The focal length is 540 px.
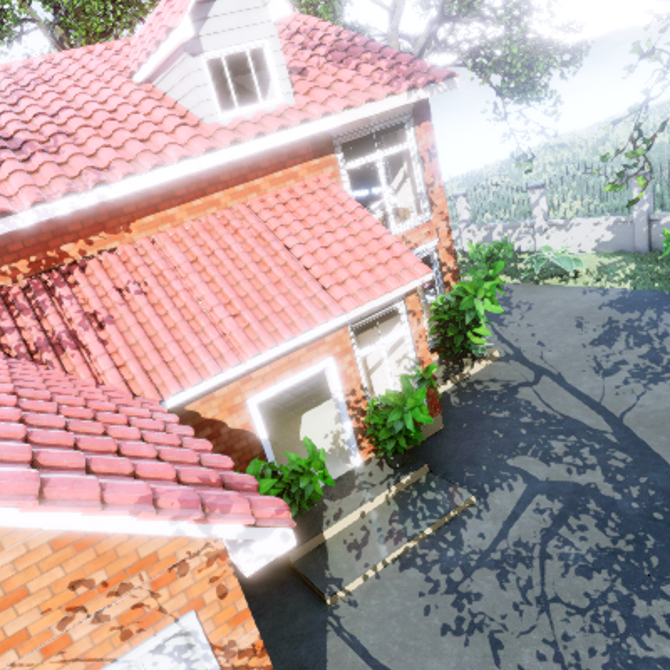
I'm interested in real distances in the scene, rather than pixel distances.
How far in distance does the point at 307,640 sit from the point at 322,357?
14.3 ft

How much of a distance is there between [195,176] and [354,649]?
8.04 metres

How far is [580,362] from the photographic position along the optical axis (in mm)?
12616

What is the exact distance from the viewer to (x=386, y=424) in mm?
9147

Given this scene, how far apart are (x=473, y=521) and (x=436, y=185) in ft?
25.6

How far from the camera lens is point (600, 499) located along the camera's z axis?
27.9 feet

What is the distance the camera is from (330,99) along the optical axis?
10.8 m

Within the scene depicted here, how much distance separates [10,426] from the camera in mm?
4068

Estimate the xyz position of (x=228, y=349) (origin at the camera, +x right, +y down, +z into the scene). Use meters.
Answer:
(-1.67, 0.22, 8.11)

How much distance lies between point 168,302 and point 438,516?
5503 millimetres

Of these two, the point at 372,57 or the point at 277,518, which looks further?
the point at 372,57

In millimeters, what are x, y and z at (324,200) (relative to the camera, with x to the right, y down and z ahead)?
(-285, -2635, 10791)

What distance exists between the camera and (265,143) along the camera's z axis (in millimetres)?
9766

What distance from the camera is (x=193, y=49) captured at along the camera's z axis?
938 cm

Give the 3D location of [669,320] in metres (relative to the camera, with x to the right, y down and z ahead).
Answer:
(7.47, -0.27, 13.52)

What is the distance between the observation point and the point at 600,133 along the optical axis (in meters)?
42.9

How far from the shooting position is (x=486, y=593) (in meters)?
7.28

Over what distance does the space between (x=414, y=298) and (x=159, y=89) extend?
660 centimetres

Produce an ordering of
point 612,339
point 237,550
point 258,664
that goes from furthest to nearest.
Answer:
1. point 612,339
2. point 258,664
3. point 237,550

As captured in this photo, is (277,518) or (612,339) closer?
(277,518)

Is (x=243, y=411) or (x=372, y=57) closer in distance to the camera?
(x=243, y=411)

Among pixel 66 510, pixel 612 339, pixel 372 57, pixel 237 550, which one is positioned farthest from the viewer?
pixel 612 339

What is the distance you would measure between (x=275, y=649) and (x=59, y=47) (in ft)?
72.8
